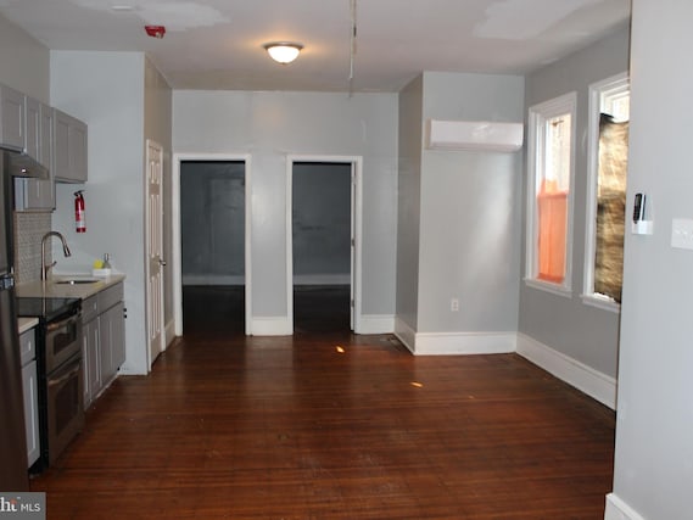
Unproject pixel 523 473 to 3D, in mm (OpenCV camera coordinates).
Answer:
(978, 1180, 3388)

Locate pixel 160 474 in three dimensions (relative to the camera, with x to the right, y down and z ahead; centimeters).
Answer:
(-101, 116, 334)

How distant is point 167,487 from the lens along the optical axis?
3.18 metres

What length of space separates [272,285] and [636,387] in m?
4.79

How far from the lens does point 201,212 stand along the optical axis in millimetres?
10878

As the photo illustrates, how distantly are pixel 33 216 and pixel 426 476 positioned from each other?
356cm

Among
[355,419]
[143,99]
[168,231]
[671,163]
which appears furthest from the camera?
[168,231]

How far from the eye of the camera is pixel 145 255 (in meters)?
5.25

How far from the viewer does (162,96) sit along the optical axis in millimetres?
6083

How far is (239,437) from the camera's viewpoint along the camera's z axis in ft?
12.7

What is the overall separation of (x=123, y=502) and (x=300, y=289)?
793cm

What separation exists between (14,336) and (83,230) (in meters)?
2.63

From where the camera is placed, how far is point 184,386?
4951 millimetres

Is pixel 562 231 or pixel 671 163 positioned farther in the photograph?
pixel 562 231

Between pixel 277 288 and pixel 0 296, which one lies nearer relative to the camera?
pixel 0 296

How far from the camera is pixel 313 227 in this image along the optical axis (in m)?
11.3

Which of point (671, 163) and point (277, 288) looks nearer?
point (671, 163)

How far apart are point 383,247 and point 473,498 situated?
411cm

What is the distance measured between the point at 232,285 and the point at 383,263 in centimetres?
474

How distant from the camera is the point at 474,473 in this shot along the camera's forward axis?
339 cm

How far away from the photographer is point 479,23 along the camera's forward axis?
4.29 m

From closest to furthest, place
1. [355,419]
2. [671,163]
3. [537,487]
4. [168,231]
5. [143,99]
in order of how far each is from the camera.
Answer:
[671,163] → [537,487] → [355,419] → [143,99] → [168,231]

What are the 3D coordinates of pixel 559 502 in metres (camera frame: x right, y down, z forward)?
(1.06, 1.21, 3.05)
